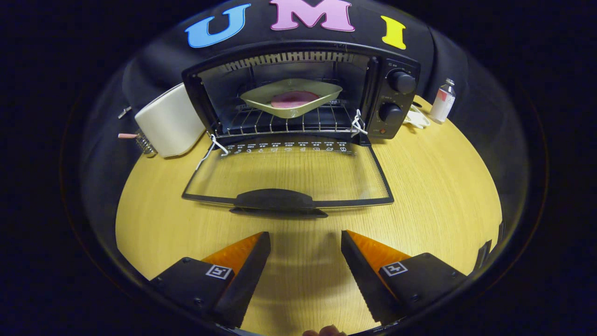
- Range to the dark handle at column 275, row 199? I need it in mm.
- Roughly 158 millimetres from the viewpoint.
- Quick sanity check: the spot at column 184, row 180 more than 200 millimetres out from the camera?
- Yes
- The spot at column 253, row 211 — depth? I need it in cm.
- It's 19.1 centimetres away.
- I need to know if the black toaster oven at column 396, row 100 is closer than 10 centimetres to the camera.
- No
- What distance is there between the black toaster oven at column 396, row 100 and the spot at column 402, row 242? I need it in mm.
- ~222 millimetres
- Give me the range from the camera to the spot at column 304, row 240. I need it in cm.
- Looks like 16.4 centimetres.
